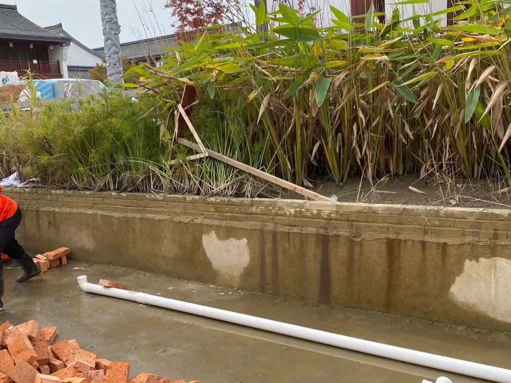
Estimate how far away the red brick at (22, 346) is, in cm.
304.1
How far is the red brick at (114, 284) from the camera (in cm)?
437.9
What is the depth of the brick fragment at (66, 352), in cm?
323.6
